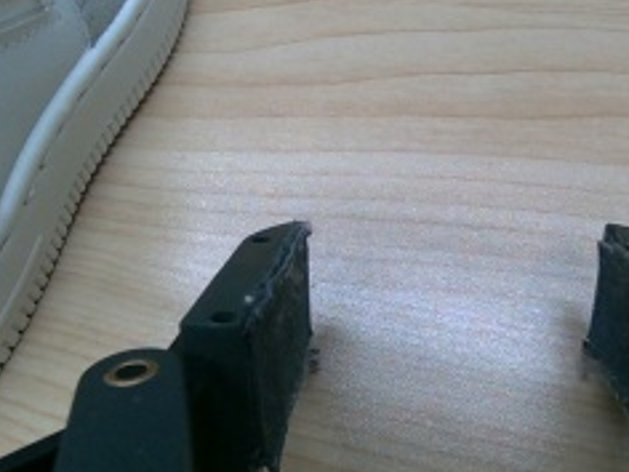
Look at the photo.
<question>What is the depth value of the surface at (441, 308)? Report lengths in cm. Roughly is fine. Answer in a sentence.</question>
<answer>Looking through the camera, the surface at (441, 308) is about 11 centimetres away.</answer>
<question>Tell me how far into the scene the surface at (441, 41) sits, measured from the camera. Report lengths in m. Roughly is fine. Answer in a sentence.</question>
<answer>The distance from the camera to the surface at (441, 41) is 0.15 metres.</answer>
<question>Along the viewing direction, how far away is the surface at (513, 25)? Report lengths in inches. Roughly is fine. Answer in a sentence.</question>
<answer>The surface at (513, 25) appears at a camera distance of 6 inches.</answer>
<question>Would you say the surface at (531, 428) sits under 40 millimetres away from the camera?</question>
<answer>No</answer>
